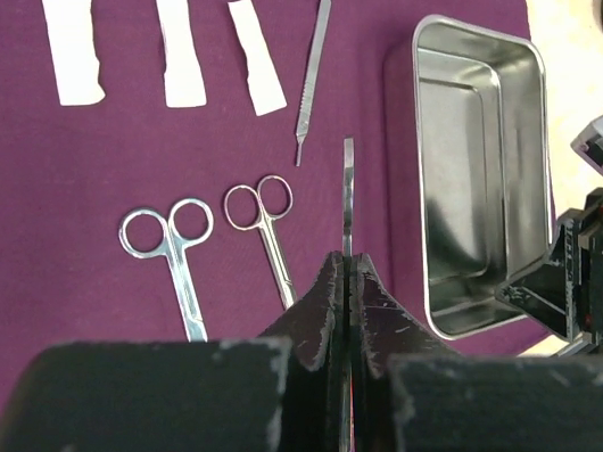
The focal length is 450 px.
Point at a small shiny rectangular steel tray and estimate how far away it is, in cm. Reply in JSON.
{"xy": [467, 81], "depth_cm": 40.6}
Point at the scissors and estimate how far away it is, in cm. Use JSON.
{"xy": [173, 246], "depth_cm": 26.0}
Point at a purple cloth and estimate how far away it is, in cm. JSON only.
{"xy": [66, 170], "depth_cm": 23.1}
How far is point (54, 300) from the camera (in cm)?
22.7
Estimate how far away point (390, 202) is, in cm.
35.4
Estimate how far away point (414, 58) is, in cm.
31.8
